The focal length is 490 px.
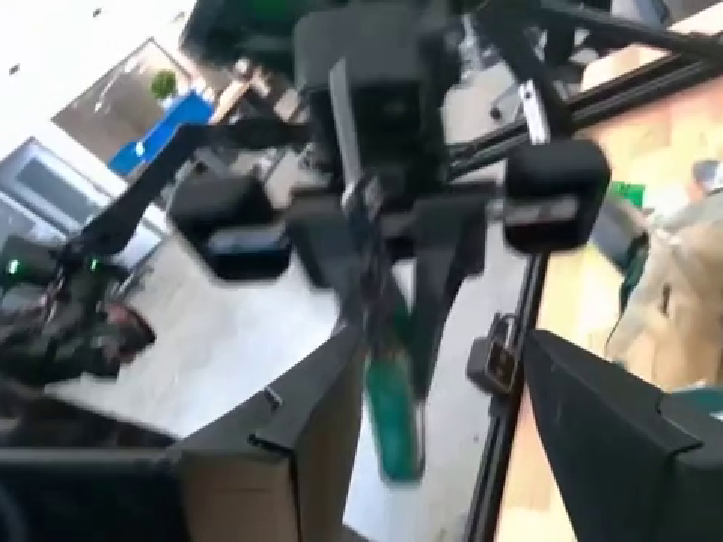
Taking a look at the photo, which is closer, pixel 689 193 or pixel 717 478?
pixel 717 478

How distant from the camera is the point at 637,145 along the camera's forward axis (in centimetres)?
60.2

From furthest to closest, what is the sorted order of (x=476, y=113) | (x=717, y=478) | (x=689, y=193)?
(x=476, y=113), (x=689, y=193), (x=717, y=478)

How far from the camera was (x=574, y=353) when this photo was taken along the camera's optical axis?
88 millimetres

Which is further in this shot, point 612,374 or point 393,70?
point 393,70

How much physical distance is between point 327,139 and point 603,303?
405 mm

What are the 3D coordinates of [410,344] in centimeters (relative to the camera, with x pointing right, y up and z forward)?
(1.7, -2.5, 16.9)

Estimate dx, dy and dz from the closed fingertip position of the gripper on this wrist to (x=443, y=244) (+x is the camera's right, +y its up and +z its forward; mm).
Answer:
(12, 28, 83)

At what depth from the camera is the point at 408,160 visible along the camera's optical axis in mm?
203

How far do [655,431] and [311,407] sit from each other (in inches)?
1.83

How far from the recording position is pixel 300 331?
9.144 ft

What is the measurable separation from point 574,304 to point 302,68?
0.440m

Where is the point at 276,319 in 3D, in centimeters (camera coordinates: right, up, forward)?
(-51.8, -30.1, 309.1)

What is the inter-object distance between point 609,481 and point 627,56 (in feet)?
2.823

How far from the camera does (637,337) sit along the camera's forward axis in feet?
0.985

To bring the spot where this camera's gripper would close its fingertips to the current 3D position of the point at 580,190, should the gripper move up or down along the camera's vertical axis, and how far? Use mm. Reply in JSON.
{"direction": "up", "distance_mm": 51}

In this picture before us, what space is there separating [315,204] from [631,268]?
0.774 feet

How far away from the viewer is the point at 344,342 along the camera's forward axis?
0.315ft

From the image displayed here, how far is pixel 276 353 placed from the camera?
9.261 ft

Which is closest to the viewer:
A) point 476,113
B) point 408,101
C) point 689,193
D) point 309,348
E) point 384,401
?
point 384,401

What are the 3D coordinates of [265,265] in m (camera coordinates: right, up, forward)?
(-0.046, 0.003, 0.246)

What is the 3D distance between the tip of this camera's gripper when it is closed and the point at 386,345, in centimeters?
4.2

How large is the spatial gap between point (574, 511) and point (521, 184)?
138 mm

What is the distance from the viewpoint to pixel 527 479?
1.414 ft

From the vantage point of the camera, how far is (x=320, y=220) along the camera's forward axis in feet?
0.639

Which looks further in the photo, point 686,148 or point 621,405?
point 686,148

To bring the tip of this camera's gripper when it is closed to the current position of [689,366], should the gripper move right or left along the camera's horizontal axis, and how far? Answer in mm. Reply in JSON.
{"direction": "right", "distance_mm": 207}
